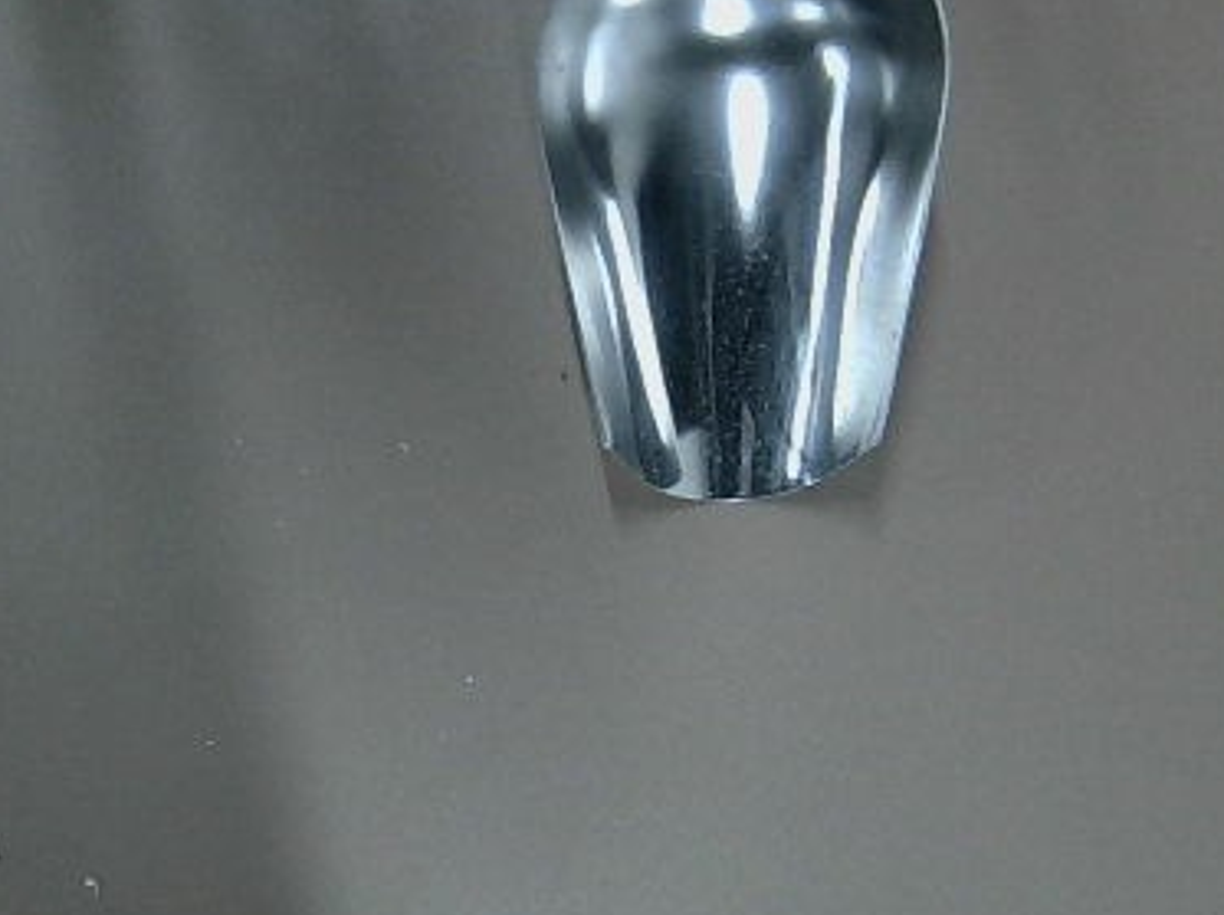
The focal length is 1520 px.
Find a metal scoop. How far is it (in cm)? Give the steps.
Position in the image: (739, 40)
Edges: (549, 167), (933, 167)
Span in pixels = 933 - 549 = 384 px
Actual span ~ 9.2 cm
Depth = focal length * actual span / span in pixels = 1520 * 9.2 / 384 = 36.4 cm
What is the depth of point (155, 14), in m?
0.399
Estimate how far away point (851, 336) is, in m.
0.370
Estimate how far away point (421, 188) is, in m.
0.398
